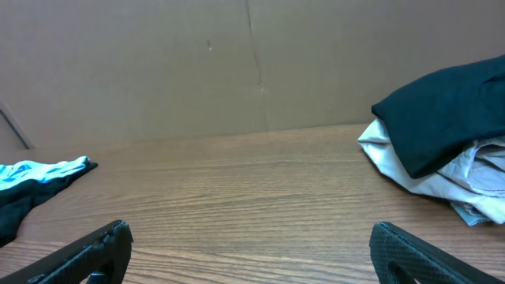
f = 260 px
The gap between the jaw tips and the black fabric @ (443, 111) is about 12.2 inches.
